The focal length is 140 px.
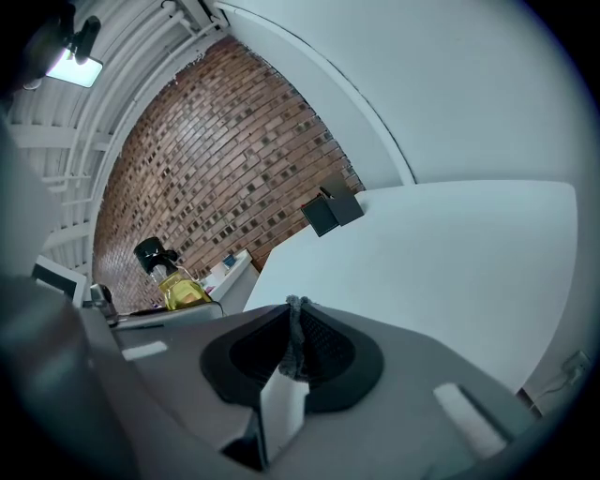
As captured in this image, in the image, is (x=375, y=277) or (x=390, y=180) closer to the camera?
(x=375, y=277)

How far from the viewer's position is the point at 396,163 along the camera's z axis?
36.9cm

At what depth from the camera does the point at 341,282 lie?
0.705 ft

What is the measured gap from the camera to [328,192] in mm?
449

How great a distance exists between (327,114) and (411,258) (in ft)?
2.487

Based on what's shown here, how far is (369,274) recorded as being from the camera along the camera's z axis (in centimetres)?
19.1

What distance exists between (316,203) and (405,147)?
0.329 metres

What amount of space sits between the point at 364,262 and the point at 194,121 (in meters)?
1.233

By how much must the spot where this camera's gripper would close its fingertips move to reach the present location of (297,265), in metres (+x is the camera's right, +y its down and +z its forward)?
(0.007, 0.030, 0.275)

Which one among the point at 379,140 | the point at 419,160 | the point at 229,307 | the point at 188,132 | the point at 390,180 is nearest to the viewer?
the point at 419,160

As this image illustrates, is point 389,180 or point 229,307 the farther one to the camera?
point 229,307

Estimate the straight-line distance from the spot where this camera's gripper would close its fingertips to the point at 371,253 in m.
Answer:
0.183

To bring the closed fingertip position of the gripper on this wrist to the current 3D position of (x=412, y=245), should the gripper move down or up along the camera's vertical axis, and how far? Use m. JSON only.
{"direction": "up", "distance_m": 0.038}

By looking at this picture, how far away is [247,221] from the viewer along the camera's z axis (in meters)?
0.843

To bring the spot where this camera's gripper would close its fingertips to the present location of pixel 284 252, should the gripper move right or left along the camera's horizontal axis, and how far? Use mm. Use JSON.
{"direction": "left", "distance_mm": 47}

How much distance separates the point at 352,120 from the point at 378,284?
0.608 metres

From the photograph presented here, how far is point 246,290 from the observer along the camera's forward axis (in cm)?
71.0

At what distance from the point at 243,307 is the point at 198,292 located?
1.974 ft

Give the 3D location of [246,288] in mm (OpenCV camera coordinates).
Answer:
(-279, 287, 715)

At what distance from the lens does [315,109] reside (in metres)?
0.629

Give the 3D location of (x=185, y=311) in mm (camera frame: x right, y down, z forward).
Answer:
(-103, 70, 100)

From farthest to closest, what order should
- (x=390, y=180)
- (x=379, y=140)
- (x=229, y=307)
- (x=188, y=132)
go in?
(x=188, y=132), (x=229, y=307), (x=390, y=180), (x=379, y=140)

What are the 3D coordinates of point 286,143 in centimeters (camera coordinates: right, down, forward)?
(-6.3, -51.8, 71.9)

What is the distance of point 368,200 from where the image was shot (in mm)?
491

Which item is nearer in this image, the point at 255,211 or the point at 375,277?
the point at 375,277

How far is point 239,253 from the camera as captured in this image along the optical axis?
2.950 feet

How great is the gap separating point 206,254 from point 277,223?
0.577m
